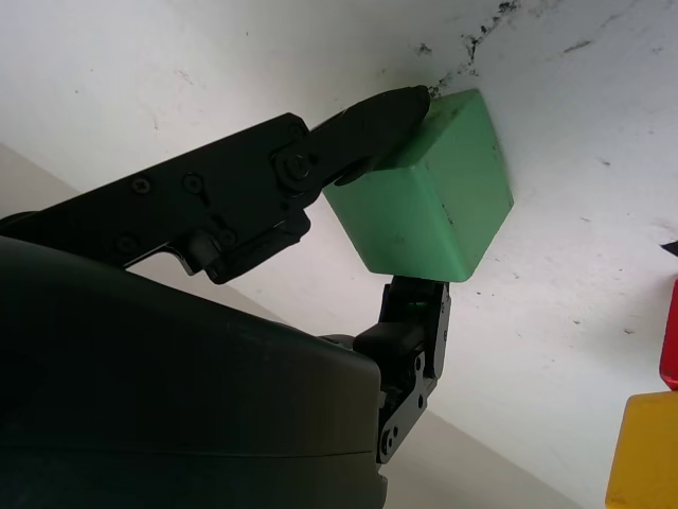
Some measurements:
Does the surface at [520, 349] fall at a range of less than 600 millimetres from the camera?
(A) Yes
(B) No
A

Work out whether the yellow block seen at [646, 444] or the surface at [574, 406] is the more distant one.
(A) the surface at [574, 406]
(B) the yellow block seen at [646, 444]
A

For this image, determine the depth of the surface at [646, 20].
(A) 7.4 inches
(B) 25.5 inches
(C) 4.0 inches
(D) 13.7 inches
C

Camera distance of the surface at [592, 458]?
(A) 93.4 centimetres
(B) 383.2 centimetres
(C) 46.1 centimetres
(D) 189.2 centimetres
C

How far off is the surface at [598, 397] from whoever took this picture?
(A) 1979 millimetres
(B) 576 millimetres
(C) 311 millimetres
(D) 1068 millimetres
C

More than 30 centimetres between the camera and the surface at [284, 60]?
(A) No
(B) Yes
A

